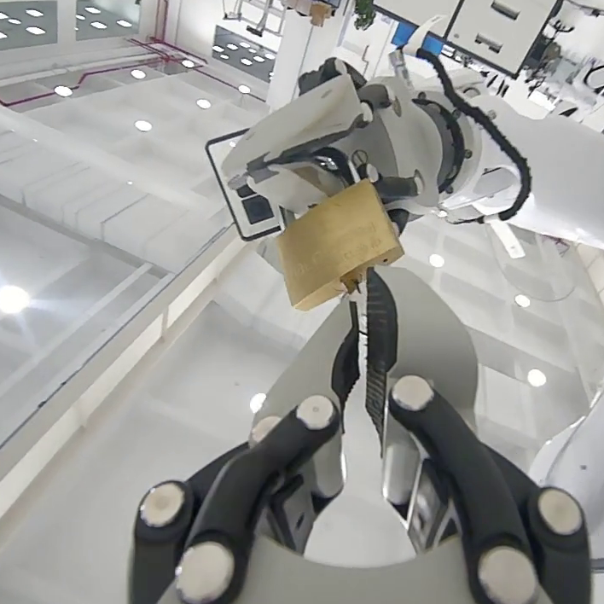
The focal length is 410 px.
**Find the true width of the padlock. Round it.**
roughly 2 inches

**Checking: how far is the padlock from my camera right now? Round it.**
roughly 6 inches

